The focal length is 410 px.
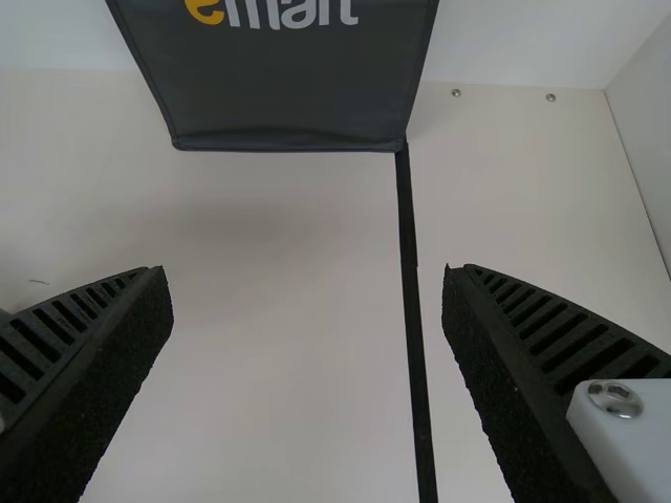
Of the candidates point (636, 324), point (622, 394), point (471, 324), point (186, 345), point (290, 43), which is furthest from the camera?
point (636, 324)

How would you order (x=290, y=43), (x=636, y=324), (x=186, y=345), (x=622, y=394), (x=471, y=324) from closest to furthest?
(x=622, y=394) → (x=471, y=324) → (x=290, y=43) → (x=186, y=345) → (x=636, y=324)

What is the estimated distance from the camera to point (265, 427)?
39.5 centimetres

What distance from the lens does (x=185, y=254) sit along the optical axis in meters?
0.47

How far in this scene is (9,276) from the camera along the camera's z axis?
0.45m

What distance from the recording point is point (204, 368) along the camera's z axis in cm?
41.5

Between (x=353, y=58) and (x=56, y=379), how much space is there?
1.308 feet

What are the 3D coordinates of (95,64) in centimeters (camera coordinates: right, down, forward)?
(-33.7, -26.2, 57.1)

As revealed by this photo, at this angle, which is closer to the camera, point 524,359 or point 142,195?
point 524,359

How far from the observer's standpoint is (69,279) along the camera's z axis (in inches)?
17.67

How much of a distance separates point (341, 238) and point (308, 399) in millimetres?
183

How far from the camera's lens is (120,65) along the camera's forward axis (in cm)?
57.3

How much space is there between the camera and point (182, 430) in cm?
39.0

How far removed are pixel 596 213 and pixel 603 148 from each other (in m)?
0.11

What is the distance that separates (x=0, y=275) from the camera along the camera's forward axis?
0.45 m

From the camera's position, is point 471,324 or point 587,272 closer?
point 471,324

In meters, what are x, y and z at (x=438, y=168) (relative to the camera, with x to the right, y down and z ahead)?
(0.133, -0.108, 0.534)

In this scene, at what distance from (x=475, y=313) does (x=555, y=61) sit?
614mm

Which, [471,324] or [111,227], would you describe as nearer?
[471,324]

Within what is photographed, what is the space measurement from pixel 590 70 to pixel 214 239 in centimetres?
56.9

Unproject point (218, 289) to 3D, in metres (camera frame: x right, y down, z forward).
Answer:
(-0.129, 0.042, 0.451)

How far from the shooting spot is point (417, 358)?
43.0 cm

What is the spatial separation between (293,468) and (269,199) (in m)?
0.29
